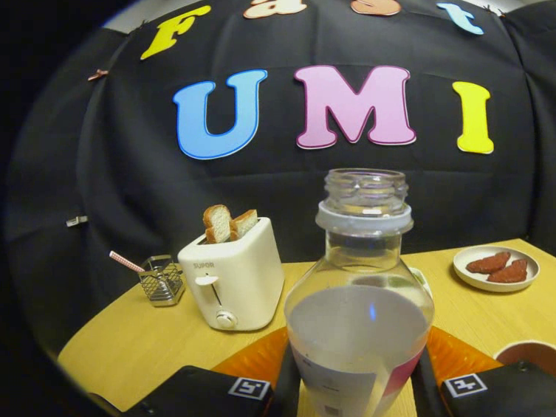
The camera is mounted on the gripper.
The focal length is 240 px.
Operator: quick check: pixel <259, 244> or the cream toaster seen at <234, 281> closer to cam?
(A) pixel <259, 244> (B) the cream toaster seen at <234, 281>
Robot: B
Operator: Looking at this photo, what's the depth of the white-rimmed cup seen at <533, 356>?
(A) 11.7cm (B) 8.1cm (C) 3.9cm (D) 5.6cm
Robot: B
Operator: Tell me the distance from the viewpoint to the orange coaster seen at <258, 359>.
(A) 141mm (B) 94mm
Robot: B
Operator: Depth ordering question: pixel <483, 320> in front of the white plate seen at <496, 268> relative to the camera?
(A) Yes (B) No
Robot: A
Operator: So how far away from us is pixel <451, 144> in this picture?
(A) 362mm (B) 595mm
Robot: B
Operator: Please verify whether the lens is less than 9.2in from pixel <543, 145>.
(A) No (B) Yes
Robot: A
